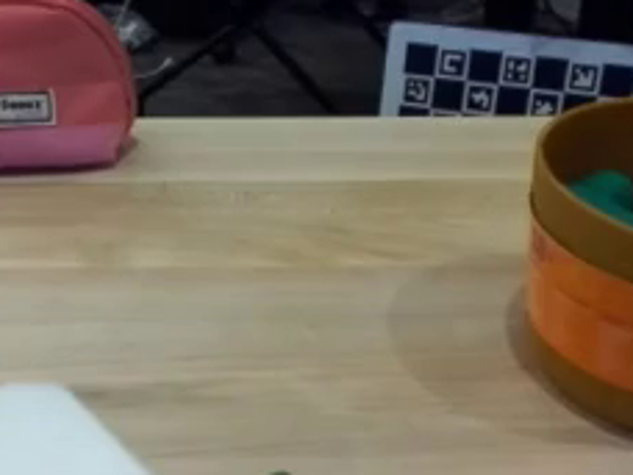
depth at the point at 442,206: 57.2 centimetres
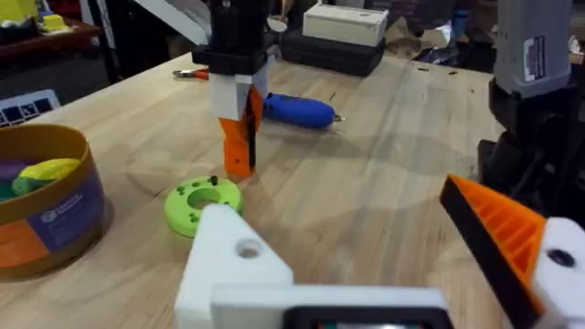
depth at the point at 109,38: 243.0 centimetres
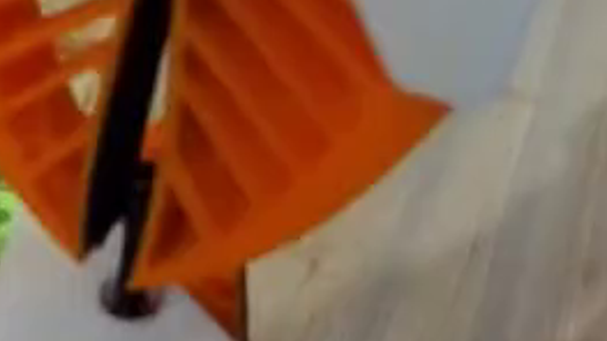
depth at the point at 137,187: 15.7 centimetres
